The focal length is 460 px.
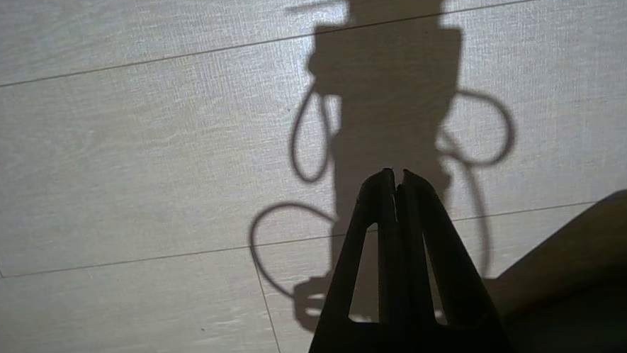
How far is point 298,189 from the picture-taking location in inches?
18.16

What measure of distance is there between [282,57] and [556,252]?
33.6cm

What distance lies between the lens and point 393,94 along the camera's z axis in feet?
1.380

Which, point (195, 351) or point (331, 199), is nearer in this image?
point (331, 199)

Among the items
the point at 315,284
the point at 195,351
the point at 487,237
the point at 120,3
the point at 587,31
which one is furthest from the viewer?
the point at 195,351

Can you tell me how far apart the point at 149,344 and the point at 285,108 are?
332mm

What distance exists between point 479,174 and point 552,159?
0.228 ft

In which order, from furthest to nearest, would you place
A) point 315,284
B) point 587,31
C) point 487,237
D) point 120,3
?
point 315,284
point 487,237
point 120,3
point 587,31

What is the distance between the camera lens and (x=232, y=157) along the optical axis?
45.7cm

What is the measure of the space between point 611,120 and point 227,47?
1.167ft

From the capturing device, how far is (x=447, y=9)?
39.2cm

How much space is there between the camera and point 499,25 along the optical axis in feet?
1.283

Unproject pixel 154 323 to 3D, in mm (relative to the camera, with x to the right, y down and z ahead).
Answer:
(-182, 170, 539)

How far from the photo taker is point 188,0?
0.413 meters

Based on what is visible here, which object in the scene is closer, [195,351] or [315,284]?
[315,284]

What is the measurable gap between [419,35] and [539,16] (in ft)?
0.338

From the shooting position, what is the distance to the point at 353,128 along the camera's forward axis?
43.5 cm

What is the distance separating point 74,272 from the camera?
0.526 meters

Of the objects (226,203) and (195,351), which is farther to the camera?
(195,351)

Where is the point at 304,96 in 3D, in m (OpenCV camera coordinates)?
(-0.007, -0.072, 0.430)

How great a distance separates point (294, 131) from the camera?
1.449ft

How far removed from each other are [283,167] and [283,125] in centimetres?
4.1

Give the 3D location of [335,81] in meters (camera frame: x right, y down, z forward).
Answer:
(0.021, -0.085, 0.422)
